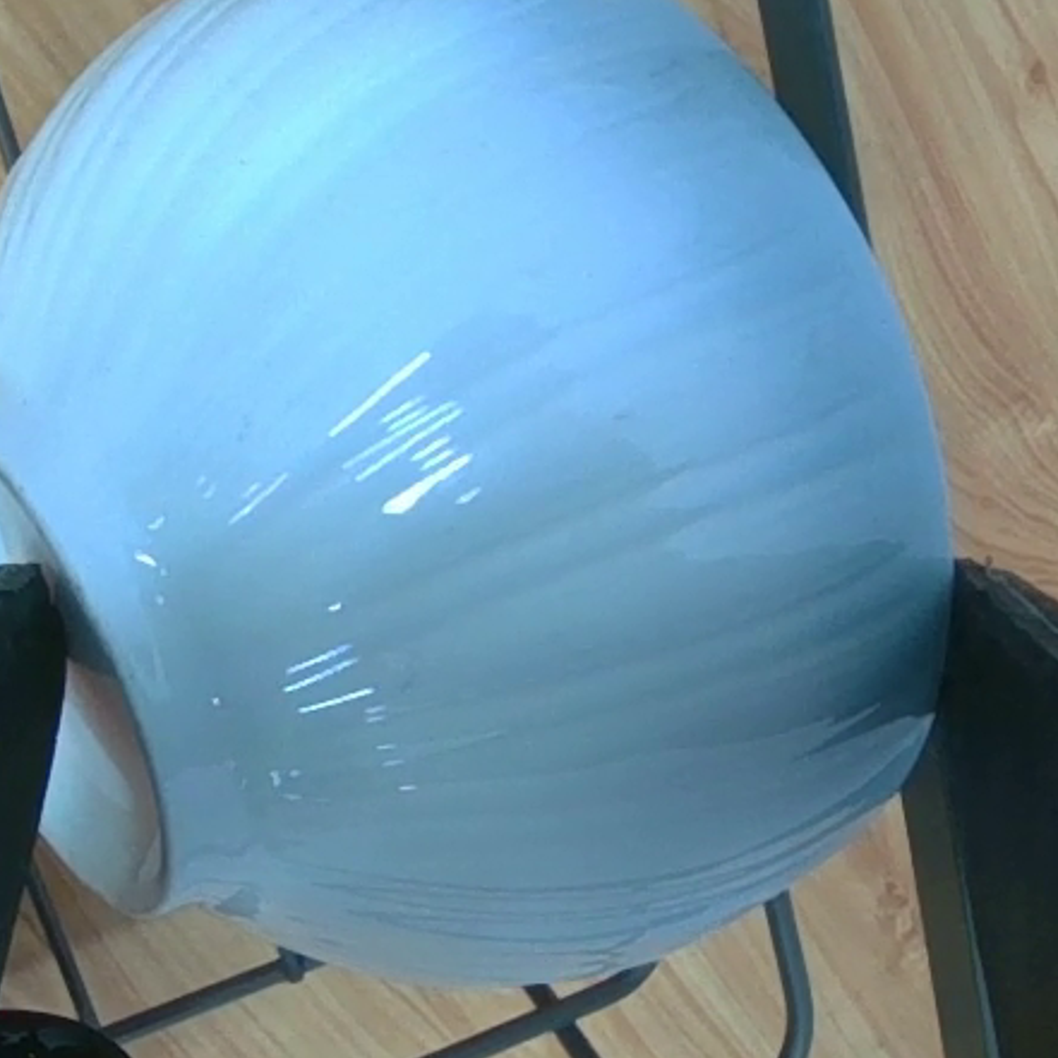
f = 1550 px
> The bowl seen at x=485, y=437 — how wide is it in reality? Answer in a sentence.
A gripper closing on the bowl seen at x=485, y=437 needs an opening of about 7.5 centimetres.
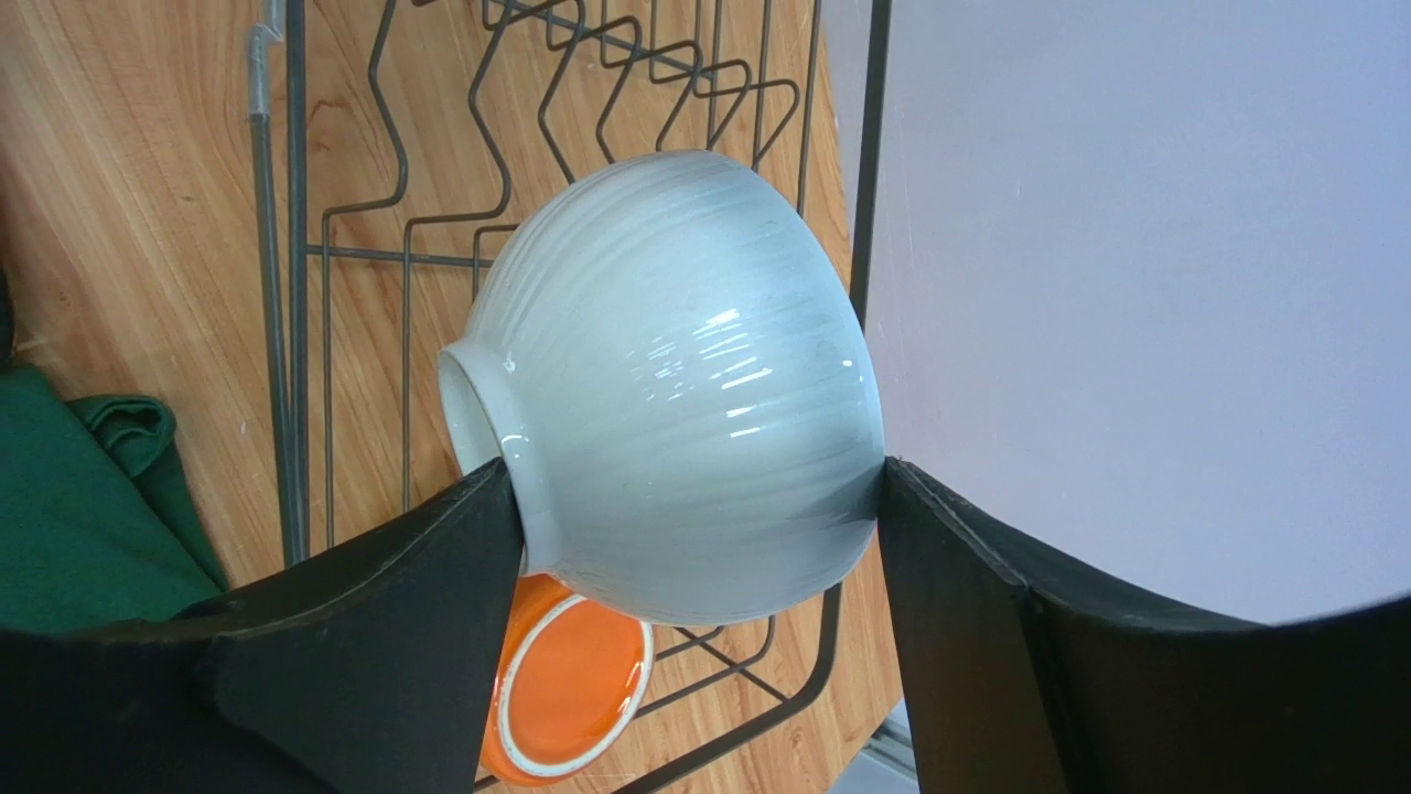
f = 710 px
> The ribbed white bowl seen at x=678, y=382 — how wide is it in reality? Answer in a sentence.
A gripper closing on the ribbed white bowl seen at x=678, y=382 needs an opening of about 7.2 centimetres.
